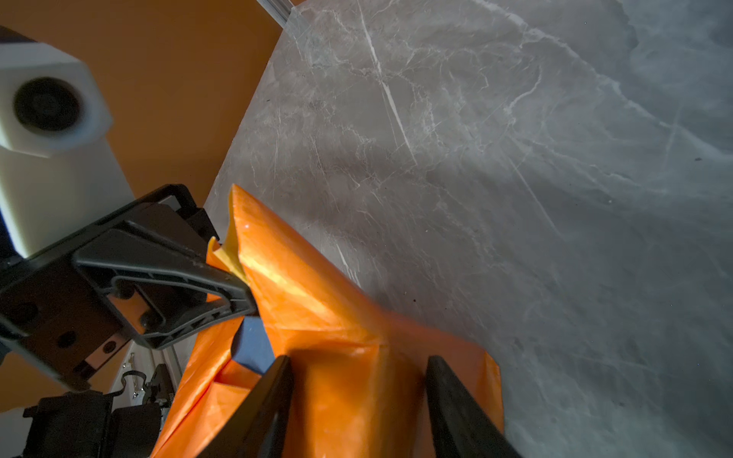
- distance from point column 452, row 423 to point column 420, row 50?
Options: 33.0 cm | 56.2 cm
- 33.0 cm
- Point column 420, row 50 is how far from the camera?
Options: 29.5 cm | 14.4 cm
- 29.5 cm
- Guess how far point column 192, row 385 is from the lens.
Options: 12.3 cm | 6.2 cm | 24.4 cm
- 12.3 cm
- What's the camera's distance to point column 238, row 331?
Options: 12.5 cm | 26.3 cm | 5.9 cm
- 12.5 cm
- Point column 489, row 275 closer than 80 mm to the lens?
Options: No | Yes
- No
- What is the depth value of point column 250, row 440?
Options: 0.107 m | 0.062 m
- 0.062 m
